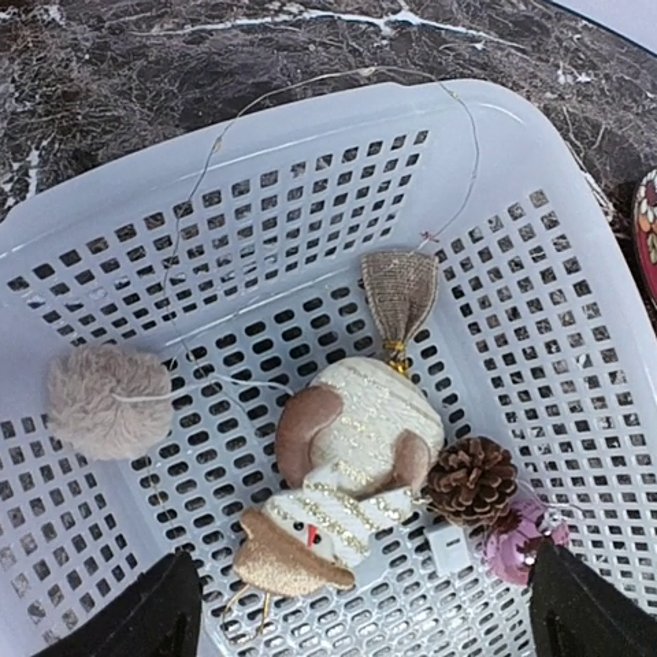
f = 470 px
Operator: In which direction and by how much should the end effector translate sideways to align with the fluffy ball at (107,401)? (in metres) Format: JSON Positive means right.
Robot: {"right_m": -0.10}
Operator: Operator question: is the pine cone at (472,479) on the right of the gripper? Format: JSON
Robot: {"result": true}
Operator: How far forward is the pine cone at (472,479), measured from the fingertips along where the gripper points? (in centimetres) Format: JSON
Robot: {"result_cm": 10}
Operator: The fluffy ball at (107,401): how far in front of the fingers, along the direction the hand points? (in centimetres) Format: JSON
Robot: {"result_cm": 8}
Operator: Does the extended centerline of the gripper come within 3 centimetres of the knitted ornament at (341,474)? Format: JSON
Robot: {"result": false}
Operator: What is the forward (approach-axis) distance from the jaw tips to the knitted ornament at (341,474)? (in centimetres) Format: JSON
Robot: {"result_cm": 10}
